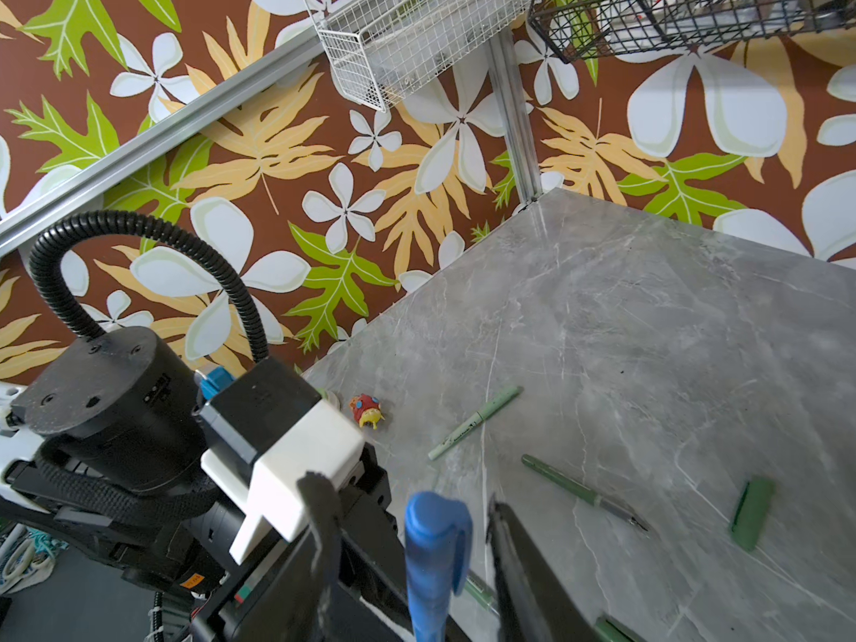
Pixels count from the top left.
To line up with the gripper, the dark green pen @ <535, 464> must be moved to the left in this image.
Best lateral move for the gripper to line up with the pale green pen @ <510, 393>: right.
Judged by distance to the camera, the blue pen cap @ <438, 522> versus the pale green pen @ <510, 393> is closer.
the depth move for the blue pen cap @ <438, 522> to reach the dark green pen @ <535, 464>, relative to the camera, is farther
